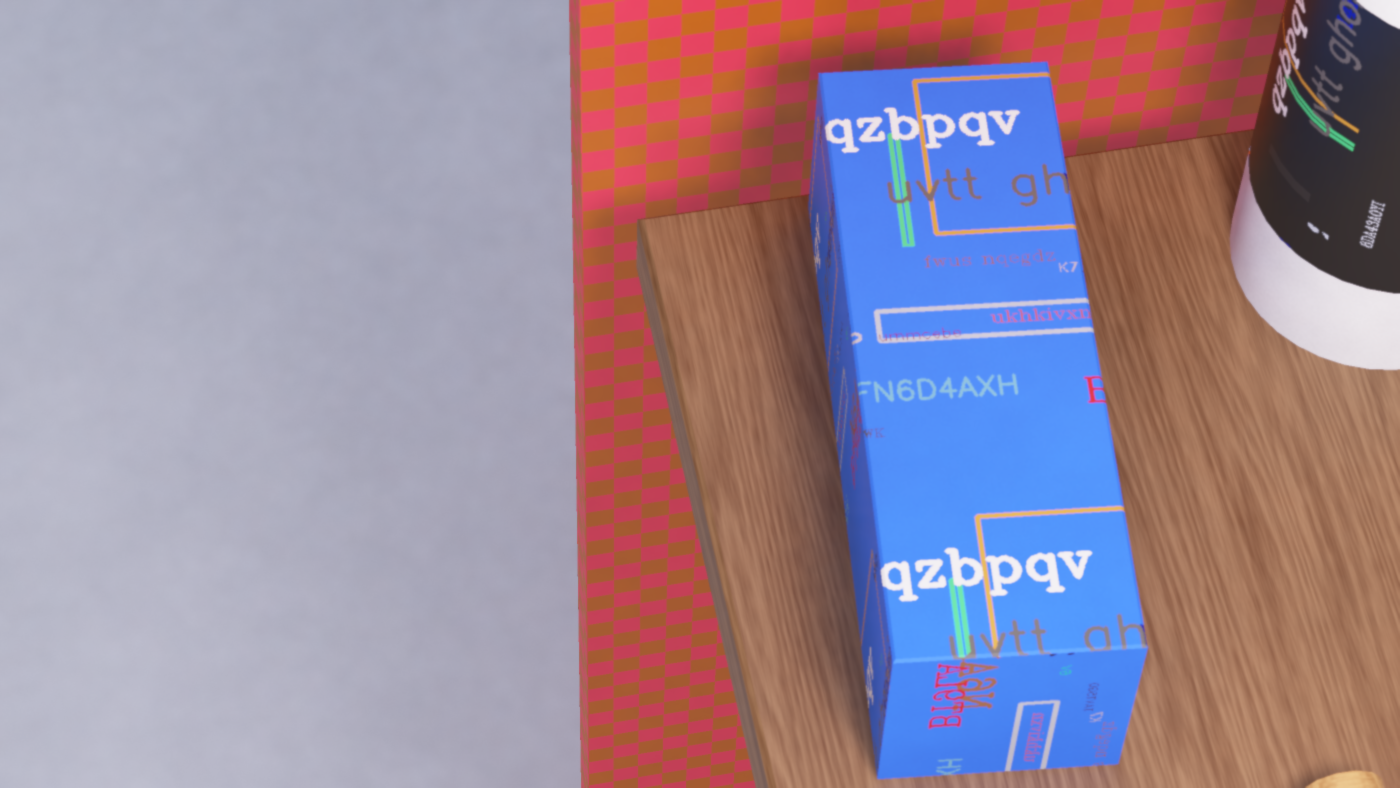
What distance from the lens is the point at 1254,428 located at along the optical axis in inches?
42.62

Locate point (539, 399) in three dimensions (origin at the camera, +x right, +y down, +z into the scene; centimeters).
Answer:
(-9.2, 0.3, 205.4)

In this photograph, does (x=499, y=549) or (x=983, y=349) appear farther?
(x=499, y=549)

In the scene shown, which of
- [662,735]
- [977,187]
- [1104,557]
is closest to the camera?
[1104,557]

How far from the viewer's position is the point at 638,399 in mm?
1291

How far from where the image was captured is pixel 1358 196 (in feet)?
3.38

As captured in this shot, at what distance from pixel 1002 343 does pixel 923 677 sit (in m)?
0.11

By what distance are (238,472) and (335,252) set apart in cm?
16.0

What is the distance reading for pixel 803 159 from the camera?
119.0 centimetres

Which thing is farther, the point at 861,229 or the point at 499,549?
the point at 499,549

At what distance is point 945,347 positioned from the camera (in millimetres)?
1013

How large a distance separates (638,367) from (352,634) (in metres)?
0.73

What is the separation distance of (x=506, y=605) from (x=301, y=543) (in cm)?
12.1

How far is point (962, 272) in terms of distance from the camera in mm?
1028

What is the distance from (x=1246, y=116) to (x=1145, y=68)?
2.09 inches

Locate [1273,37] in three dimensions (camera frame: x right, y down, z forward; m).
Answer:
(0.189, -0.118, 1.185)

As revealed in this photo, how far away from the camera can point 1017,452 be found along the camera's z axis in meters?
0.99

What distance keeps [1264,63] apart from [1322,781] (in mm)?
299

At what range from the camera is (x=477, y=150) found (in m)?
2.15

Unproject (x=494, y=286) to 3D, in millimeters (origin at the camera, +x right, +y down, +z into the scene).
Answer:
(-120, -63, 2097)

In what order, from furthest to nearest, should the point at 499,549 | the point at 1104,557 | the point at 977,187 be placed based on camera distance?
the point at 499,549 → the point at 977,187 → the point at 1104,557

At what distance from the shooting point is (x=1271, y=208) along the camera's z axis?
42.09 inches

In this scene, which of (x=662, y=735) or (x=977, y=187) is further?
(x=662, y=735)
